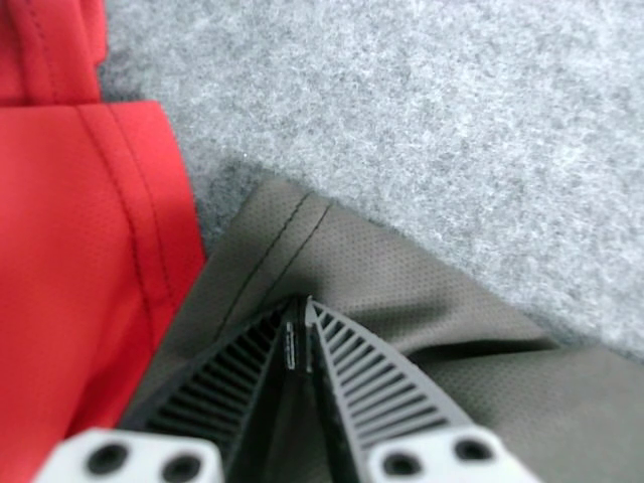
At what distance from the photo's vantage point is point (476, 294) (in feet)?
0.466

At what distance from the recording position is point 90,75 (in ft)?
0.422

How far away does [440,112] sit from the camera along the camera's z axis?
150mm

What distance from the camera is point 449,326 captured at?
13.7cm

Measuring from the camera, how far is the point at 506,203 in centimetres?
15.3

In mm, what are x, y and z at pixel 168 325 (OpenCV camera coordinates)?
(-44, 27, 139)

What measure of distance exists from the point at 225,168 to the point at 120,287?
0.157ft

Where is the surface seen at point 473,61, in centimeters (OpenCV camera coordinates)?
(5.3, -5.8, 15.0)

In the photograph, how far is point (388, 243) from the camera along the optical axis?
14.0cm

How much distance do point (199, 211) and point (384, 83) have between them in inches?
2.88

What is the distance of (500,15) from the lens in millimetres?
150

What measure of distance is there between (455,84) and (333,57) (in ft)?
0.134

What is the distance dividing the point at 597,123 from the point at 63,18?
167 mm

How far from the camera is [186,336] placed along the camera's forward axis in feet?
0.442

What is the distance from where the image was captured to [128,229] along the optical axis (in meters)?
0.131

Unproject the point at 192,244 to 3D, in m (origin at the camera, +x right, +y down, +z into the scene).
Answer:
(-0.038, 0.002, 0.142)

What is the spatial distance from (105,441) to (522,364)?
0.119 metres

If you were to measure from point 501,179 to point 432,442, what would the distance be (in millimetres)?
102
